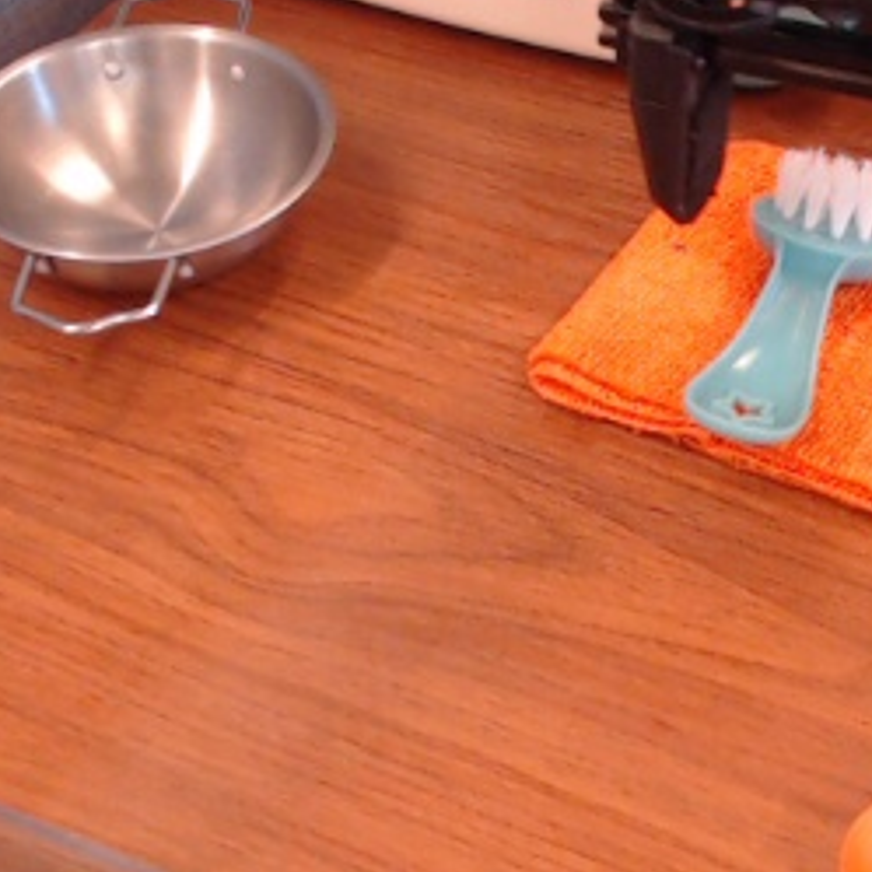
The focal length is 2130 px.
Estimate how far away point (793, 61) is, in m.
0.455
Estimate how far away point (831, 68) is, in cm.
45.2
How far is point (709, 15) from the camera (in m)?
0.461
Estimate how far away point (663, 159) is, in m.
0.474
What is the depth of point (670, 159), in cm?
47.3
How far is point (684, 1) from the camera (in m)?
0.455
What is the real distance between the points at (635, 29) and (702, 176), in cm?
4.3
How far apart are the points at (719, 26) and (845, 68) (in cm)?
2.9
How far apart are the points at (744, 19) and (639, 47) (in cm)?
2.4
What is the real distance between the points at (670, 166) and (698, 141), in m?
0.008
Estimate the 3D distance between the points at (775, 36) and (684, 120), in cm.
2.7
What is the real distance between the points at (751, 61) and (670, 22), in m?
0.020
